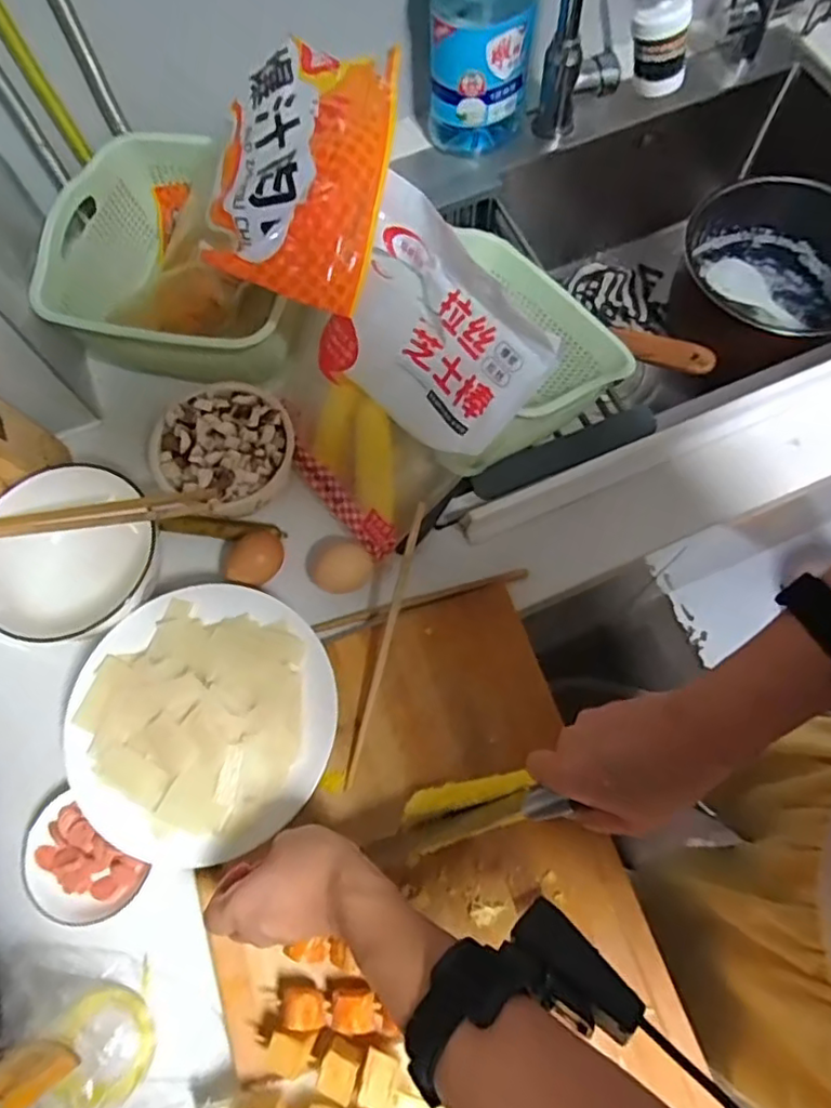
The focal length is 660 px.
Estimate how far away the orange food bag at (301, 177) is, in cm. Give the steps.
Edges: (395, 47), (341, 316)
Physical size ≈ 21.1 cm
Size in the image = √((395 - 341)² + (316 - 47)²) = 274 px
Distance from the camera = focal length × physical size / size in the image = 660 × 21.1 / 274 = 50.8 cm
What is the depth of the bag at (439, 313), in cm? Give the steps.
Edges: (381, 201), (551, 373)
Physical size ≈ 18.5 cm
Size in the image = √((551 - 381)² + (373 - 201)²) = 242 px
Distance from the camera = focal length × physical size / size in the image = 660 × 18.5 / 242 = 50.5 cm
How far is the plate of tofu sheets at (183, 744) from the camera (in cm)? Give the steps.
Edges: (201, 584), (199, 868)
Physical size ≈ 22.3 cm
Size in the image = √((201 - 199)² + (868 - 584)²) = 284 px
Distance from the camera = focal length × physical size / size in the image = 660 × 22.3 / 284 = 51.8 cm
